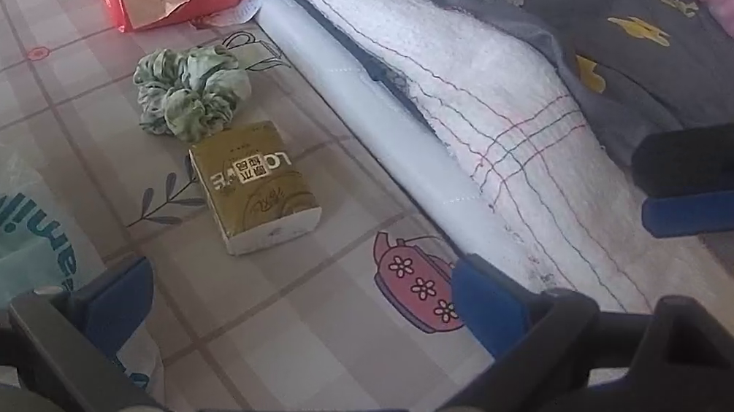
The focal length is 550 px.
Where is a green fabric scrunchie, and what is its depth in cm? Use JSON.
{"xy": [193, 90], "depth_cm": 36.9}
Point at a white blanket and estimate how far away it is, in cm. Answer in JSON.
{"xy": [486, 90], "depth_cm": 33.5}
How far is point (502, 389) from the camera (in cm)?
6.6
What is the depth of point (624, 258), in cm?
26.3
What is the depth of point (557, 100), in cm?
31.9
